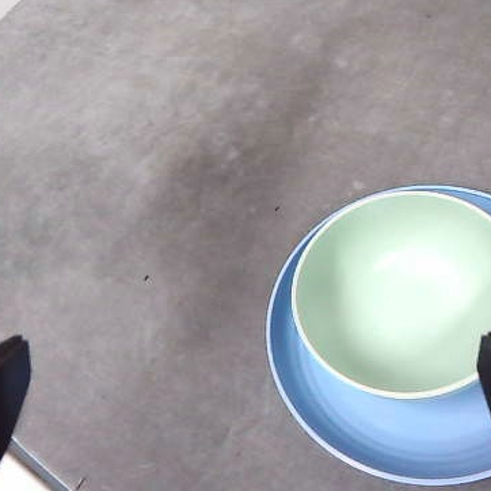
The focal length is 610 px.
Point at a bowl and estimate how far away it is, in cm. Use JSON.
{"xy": [413, 273], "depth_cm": 42.3}
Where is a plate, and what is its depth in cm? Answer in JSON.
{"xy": [437, 440], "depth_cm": 36.0}
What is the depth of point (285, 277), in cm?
43.4
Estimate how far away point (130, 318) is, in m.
0.483
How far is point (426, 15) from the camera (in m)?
0.570
